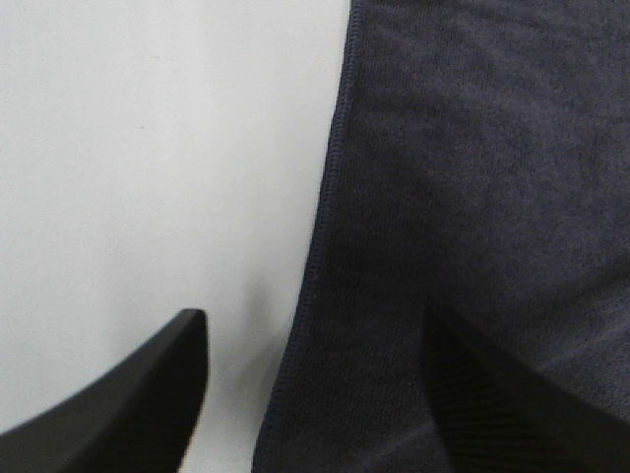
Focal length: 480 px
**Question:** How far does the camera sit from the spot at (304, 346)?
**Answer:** 17.6 cm

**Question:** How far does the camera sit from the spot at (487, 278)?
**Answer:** 18.1 cm

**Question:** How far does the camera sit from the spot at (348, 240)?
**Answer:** 18.5 cm

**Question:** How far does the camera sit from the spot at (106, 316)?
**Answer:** 18.0 cm

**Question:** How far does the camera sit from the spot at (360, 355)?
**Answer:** 17.5 cm

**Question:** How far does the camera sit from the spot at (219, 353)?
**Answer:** 17.7 cm

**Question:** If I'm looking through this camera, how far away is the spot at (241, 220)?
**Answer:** 18.8 cm

